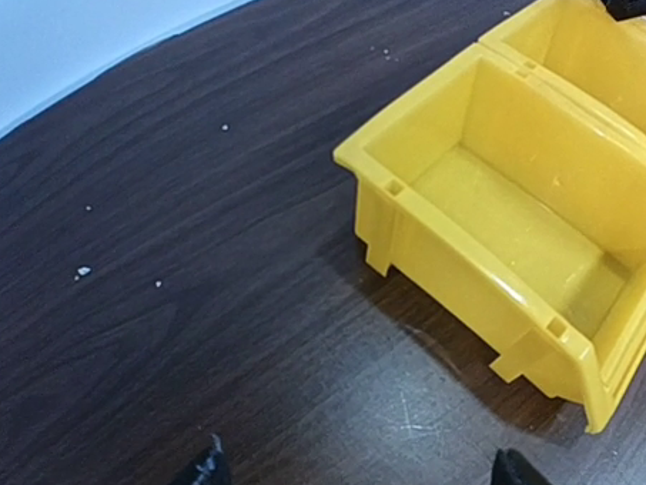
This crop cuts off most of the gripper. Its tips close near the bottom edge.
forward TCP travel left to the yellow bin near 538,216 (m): 0.203
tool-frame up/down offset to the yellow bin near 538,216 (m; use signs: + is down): 0.025
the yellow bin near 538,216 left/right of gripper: right
